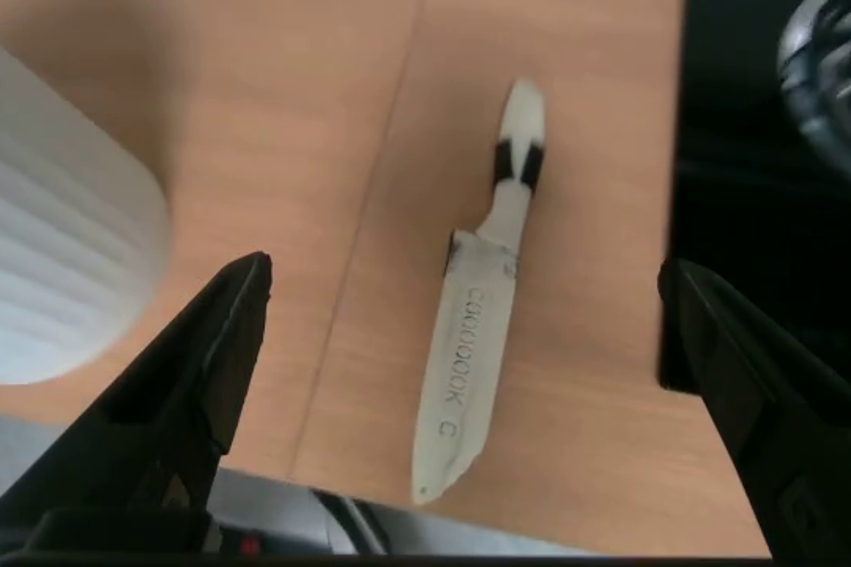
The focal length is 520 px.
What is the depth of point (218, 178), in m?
0.373
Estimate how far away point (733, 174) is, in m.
0.362
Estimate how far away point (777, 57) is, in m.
0.394
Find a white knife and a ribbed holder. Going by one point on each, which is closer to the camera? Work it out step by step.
White knife: at (467, 355), depth ≈ 30.9 cm
Ribbed holder: at (24, 237), depth ≈ 22.8 cm
Depths: 22.8 < 30.9
Answer: ribbed holder
